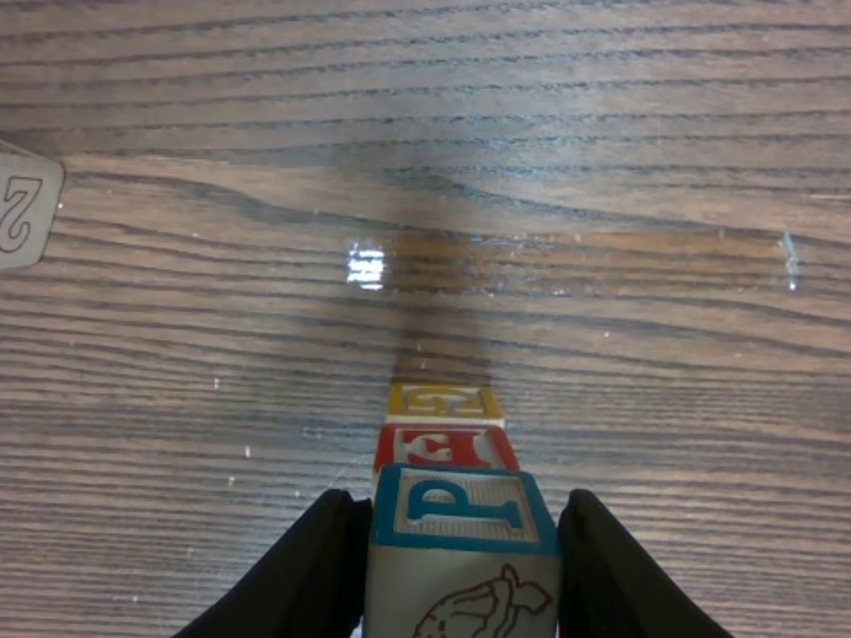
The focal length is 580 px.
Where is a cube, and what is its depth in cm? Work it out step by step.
Position in the image: (463, 557)
Opposite edges: (369, 550), (558, 560)
Apparent size = √((558 − 369)² + (560 − 550)²) = 189 px
Actual size ≈ 2.8 cm
Distance from the camera = focal length × actual size / apparent size = 580 × 2.8 / 189 = 8.6 cm
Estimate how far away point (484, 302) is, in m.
0.168
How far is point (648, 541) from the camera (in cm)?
18.3
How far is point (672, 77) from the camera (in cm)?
16.0
